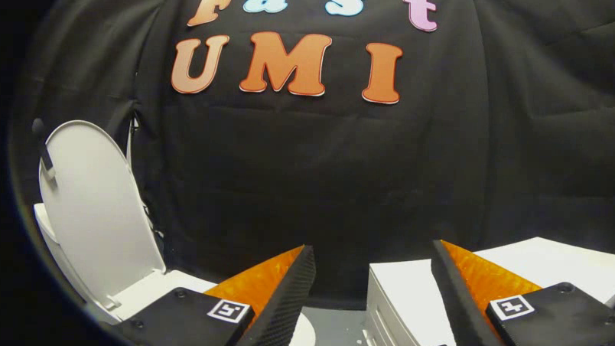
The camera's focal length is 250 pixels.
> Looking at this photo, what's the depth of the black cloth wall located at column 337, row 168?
1017 millimetres
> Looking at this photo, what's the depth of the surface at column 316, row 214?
1063 millimetres
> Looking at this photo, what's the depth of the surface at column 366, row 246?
1062 millimetres
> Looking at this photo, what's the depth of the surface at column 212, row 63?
1016 millimetres
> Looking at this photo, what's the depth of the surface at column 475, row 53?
879 millimetres
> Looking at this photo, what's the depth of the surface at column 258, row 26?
964 millimetres
